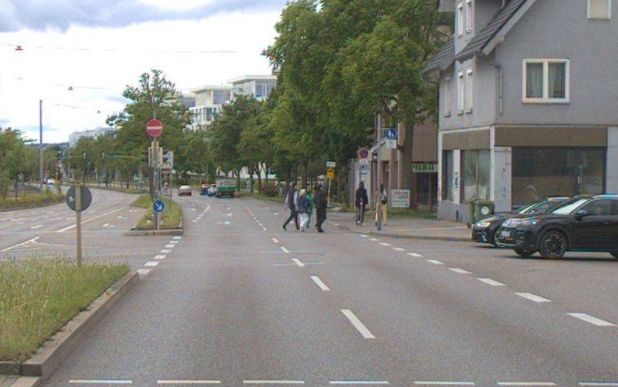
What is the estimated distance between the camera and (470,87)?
49039 mm

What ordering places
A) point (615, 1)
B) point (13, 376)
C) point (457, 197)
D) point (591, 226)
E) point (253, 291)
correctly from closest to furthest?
1. point (13, 376)
2. point (253, 291)
3. point (591, 226)
4. point (615, 1)
5. point (457, 197)

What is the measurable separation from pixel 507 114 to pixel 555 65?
2501mm

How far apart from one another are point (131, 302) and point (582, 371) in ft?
23.8

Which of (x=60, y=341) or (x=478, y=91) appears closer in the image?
(x=60, y=341)

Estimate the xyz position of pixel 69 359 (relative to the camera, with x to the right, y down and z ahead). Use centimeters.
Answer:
(-215, 141, 1086)

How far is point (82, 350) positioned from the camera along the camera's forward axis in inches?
454

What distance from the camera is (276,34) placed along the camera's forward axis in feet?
210

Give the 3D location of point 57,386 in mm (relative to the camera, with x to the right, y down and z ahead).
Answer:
(-1971, 1441, 9503)

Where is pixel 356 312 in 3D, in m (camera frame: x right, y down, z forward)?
(0.60, 1.43, 15.49)

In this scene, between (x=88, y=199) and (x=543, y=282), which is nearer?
(x=88, y=199)

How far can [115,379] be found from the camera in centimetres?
995

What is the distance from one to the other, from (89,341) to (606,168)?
3490 cm

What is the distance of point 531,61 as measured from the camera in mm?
44163

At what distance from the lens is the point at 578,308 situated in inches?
656

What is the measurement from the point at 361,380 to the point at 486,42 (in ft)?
113

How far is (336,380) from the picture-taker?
10065 mm

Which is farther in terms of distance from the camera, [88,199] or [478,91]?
[478,91]

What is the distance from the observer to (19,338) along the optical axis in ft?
33.9

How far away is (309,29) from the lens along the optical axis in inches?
2426

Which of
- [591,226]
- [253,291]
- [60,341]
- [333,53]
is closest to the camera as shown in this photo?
[60,341]

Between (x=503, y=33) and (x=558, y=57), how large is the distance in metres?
2.28

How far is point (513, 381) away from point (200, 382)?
2605 mm
